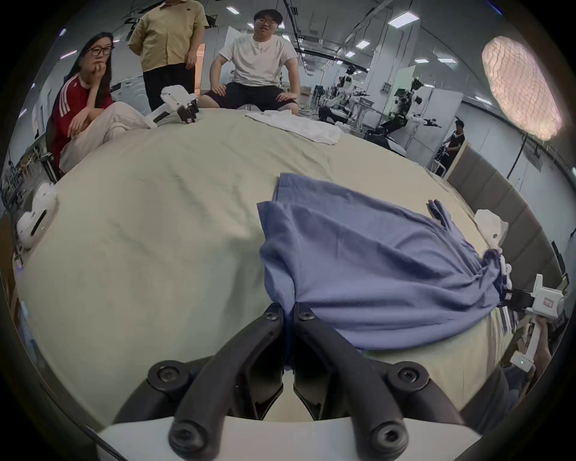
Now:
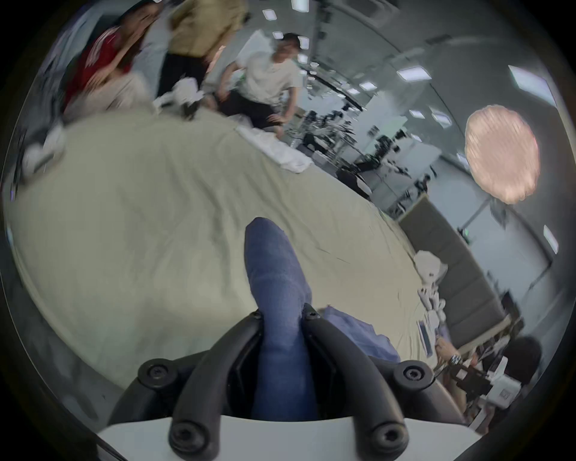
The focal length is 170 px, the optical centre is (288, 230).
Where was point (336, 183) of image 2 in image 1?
[375, 147]
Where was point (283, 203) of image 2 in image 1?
[333, 183]
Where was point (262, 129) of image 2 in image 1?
[275, 110]
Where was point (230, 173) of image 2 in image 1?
[255, 161]
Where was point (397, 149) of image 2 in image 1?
[418, 100]
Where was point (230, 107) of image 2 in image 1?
[233, 100]
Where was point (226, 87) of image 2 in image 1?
[221, 82]
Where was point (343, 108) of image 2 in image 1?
[348, 72]
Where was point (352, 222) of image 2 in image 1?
[410, 188]
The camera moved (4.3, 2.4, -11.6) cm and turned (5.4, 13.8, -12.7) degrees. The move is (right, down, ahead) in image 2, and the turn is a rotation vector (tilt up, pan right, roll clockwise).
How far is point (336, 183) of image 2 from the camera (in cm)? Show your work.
In image 1: (375, 147)
Lens distortion: too large to triangulate
Depth by eye ≈ 101.2 cm
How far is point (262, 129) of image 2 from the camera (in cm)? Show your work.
In image 1: (275, 110)
Lens distortion: too large to triangulate
Depth by eye ≈ 119.6 cm
